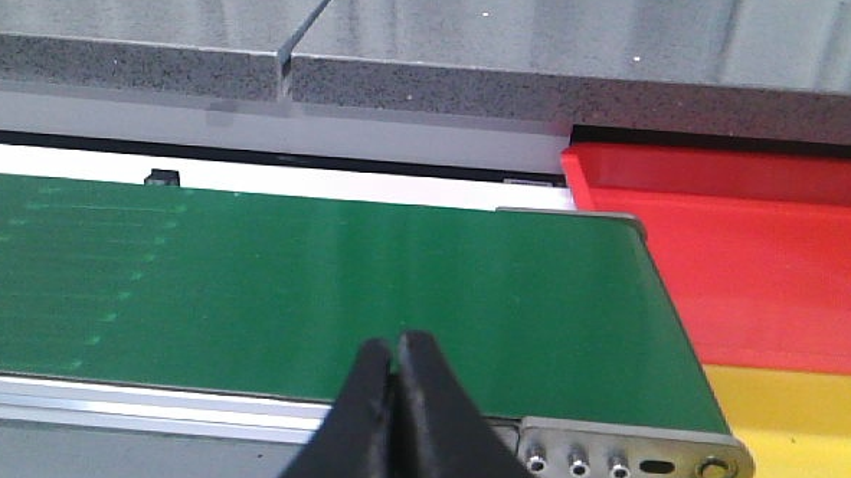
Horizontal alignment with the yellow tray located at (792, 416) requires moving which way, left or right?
right
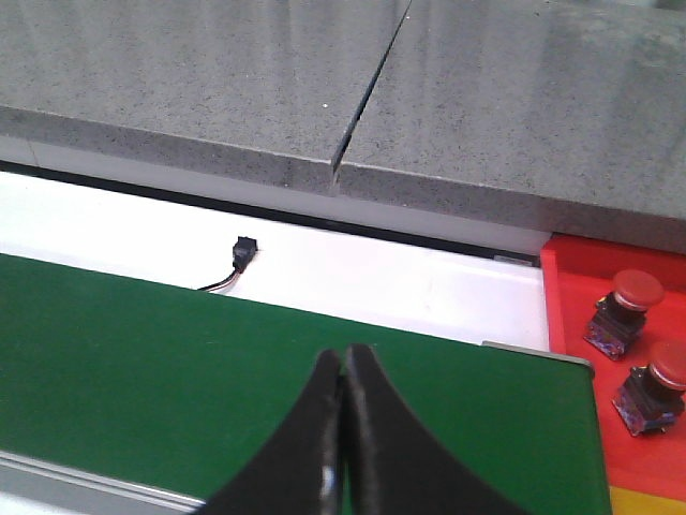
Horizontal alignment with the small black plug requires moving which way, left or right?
left
